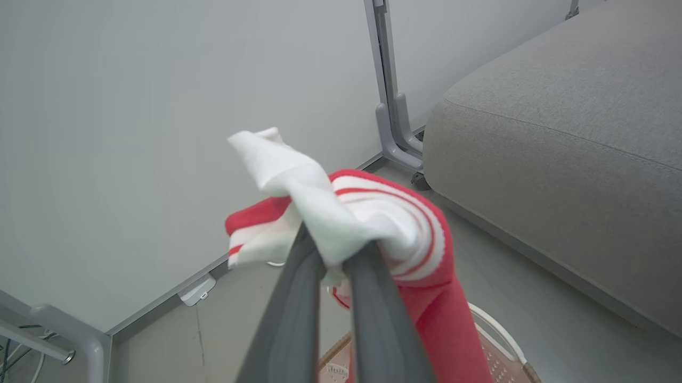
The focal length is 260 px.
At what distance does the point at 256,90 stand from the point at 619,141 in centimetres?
61.5

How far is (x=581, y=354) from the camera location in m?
0.414

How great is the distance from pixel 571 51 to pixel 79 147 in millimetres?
911

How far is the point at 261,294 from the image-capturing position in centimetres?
66.7

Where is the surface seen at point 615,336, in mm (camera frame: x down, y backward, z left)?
(264, -416, -471)

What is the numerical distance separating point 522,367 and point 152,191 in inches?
27.53

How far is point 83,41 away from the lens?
388 millimetres

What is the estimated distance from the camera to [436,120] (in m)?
0.544

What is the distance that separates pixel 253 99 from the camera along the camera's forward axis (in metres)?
0.575

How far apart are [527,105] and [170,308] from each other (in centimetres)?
95.2

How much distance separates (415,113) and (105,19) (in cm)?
80.4

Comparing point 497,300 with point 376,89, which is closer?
point 497,300

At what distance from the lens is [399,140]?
89.5cm

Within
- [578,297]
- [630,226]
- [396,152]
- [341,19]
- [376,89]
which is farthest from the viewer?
[396,152]

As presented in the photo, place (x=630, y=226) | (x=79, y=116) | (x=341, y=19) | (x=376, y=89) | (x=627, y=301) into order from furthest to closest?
(x=376, y=89) → (x=341, y=19) → (x=79, y=116) → (x=627, y=301) → (x=630, y=226)

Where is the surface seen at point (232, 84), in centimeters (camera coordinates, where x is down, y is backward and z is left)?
(-20.9, -53.8, 22.8)

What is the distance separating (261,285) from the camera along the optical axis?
69.1 cm

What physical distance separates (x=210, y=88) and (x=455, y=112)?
48.6 cm

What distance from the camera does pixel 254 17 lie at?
0.508 m

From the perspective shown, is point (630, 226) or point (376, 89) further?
point (376, 89)

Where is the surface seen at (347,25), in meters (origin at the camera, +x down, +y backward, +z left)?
(-0.383, -0.622, -0.013)

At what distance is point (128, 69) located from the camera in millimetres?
435

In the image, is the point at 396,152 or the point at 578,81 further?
the point at 396,152
